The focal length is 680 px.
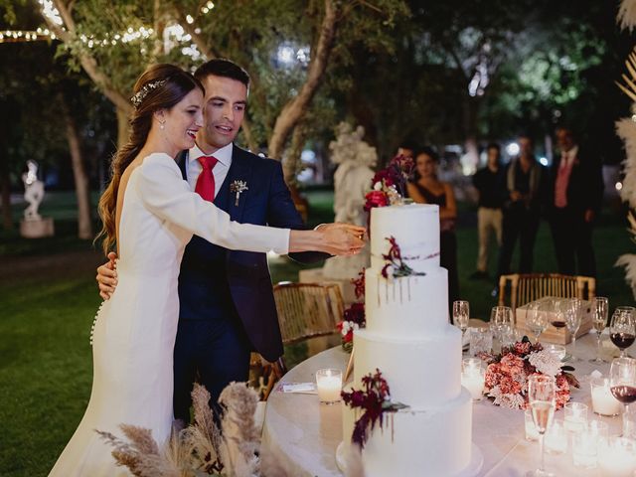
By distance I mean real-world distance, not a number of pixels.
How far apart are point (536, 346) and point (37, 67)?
577 inches

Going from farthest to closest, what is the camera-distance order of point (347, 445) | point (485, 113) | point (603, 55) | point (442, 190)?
1. point (485, 113)
2. point (603, 55)
3. point (442, 190)
4. point (347, 445)

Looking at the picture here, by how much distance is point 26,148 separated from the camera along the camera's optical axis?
2384 centimetres

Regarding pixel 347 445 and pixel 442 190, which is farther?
pixel 442 190

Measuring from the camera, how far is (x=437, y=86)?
1811cm

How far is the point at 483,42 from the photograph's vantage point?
73.6 feet

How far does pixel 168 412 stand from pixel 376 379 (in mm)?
1075

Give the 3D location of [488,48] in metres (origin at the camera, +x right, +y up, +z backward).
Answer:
(6.18, 6.91, -24.59)

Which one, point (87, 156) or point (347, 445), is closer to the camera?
point (347, 445)

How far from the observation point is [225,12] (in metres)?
7.15

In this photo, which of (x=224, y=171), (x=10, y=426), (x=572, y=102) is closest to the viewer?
(x=224, y=171)

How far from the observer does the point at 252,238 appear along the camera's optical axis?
2.46 m

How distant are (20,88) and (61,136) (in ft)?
9.18

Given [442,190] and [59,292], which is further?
[59,292]

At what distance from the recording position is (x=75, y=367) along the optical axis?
677 centimetres

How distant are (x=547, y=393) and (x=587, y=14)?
689 inches

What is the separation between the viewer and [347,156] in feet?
27.3

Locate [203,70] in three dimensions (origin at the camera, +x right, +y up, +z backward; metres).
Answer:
(-0.52, 0.76, -3.04)

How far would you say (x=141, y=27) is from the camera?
6.71 metres

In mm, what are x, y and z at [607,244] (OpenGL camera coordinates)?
(5756, -128, -13469)

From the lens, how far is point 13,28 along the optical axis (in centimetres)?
1100

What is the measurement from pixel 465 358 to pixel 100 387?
164 cm

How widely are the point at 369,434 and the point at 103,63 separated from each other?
21.8 ft
